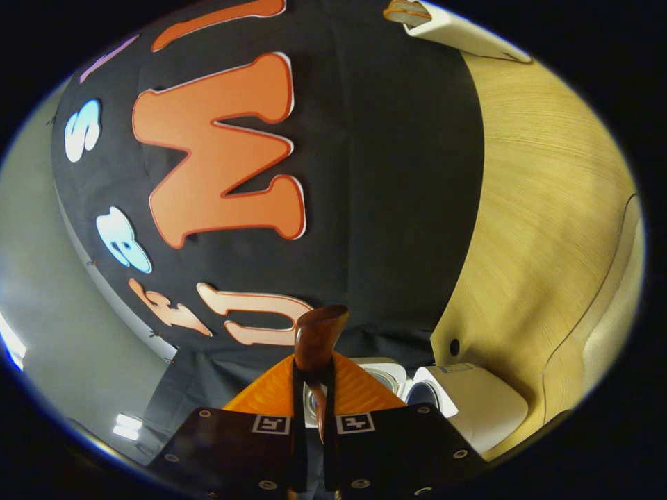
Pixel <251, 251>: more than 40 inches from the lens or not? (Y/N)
N

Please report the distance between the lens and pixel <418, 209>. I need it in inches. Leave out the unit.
15.0

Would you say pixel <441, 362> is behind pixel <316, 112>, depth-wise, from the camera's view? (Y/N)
Y

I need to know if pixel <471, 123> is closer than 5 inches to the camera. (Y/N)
N

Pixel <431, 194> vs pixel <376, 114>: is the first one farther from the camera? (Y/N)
Y

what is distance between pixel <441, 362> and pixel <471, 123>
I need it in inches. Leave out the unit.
28.1

